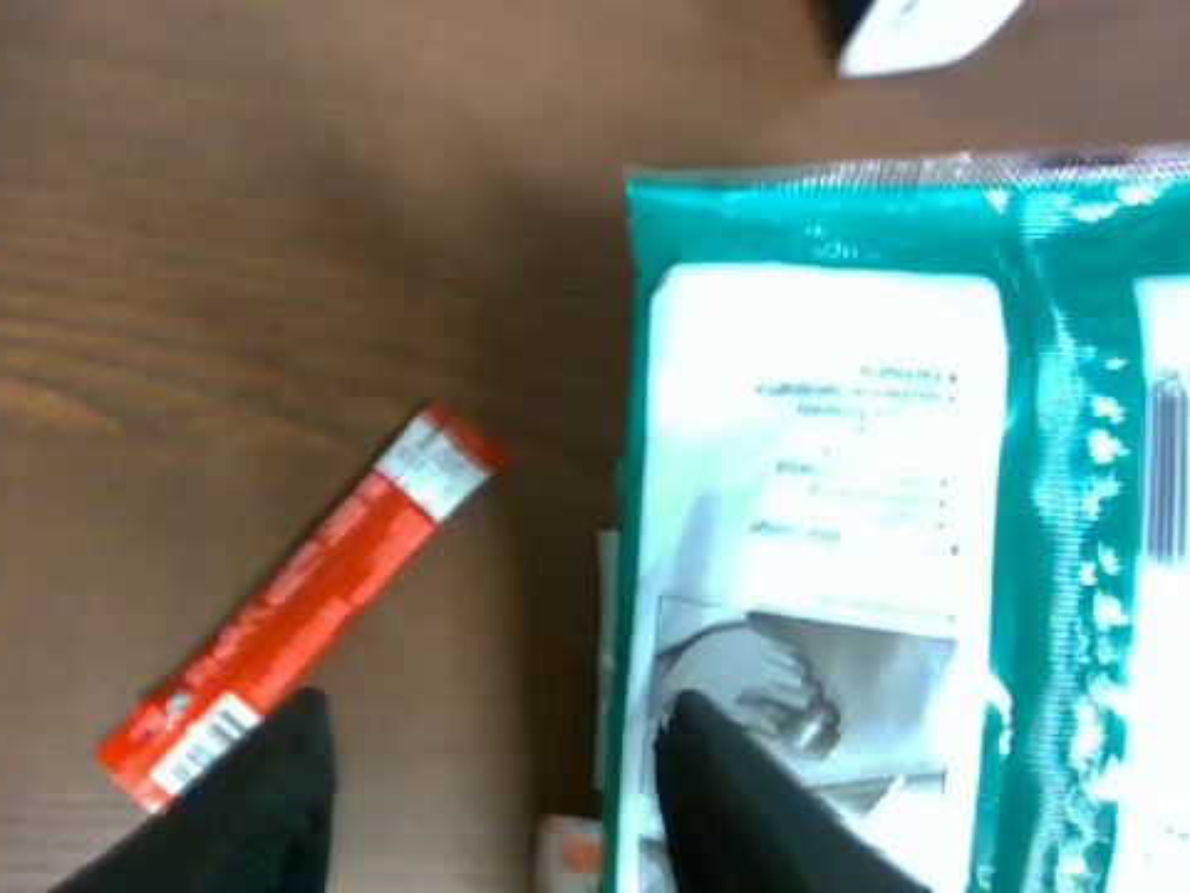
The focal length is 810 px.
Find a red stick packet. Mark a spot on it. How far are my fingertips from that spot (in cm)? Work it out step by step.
Where the fingertips would meet: at (480, 732), depth ≈ 9.5 cm
Red stick packet: at (216, 698), depth ≈ 24.7 cm
Forward = object depth - fingertip depth = 24.7 - 9.5 = 15.2 cm
Right of the fingertips ≈ -8.3 cm
Down from the fingertips ≈ 4.4 cm
Total distance = √(forward² + right² + down²) = √(15.2² + (-8.3)² + 4.4²) = 17.9 cm
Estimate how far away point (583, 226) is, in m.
0.328
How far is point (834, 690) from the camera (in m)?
0.156
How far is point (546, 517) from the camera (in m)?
0.293
